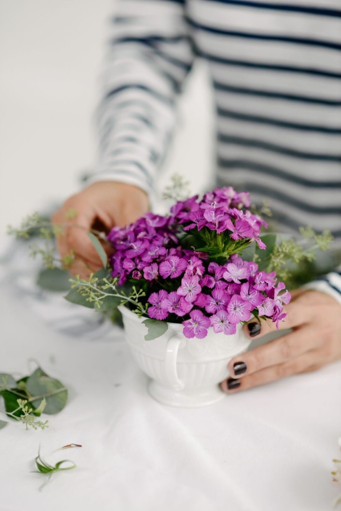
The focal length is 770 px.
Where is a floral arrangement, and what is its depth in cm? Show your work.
Location: (188, 266)
Opposite edges: (33, 253), (328, 243)
Size in the image = sqrt((328 - 33)^2 + (253 - 243)^2) = 295 px
Real size: about 21.9 cm
Distance = focal length * real size / size in the image = 770 * 21.9 / 295 = 57.2 cm
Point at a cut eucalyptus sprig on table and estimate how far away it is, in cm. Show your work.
Location: (51, 468)
Opposite edges: (33, 470), (76, 465)
Size in the image = sqrt((76 - 33)^2 + (470 - 465)^2) = 43 px
Real size: about 3.1 cm
Distance = focal length * real size / size in the image = 770 * 3.1 / 43 = 55.5 cm
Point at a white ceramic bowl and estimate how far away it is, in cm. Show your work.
Location: (183, 362)
Opposite edges: (126, 341), (229, 375)
Size in the image = sqrt((229 - 126)^2 + (375 - 341)^2) = 108 px
Real size: about 8.3 cm
Distance = focal length * real size / size in the image = 770 * 8.3 / 108 = 59.2 cm
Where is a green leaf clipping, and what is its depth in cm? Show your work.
Location: (45, 388)
Opposite edges: (31, 374), (62, 408)
Size in the image = sqrt((62 - 31)^2 + (408 - 374)^2) = 46 px
Real size: about 3.7 cm
Distance = focal length * real size / size in the image = 770 * 3.7 / 46 = 61.9 cm
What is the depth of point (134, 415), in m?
0.606
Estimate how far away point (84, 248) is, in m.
0.689
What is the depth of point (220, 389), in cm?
63.7
